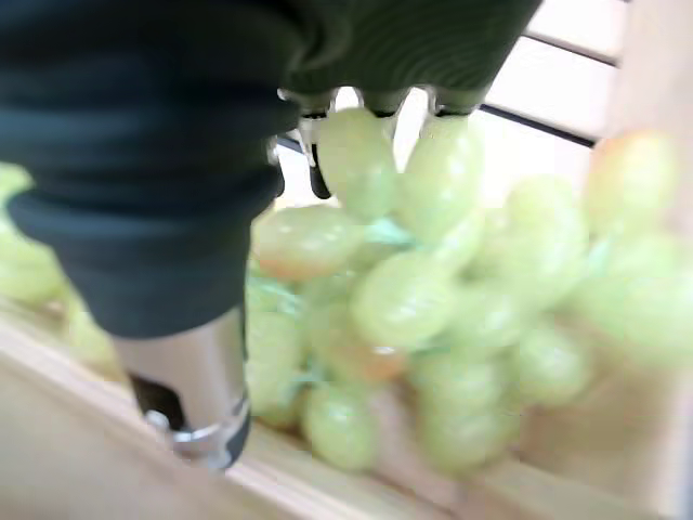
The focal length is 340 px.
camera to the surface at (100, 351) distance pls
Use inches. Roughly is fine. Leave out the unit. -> 4
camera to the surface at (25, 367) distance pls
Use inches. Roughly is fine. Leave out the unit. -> 4
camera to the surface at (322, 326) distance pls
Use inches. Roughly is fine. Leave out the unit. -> 4
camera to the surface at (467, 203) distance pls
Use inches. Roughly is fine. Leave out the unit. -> 4
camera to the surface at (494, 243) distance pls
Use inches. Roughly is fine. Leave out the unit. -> 4
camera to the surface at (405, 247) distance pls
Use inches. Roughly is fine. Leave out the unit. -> 4
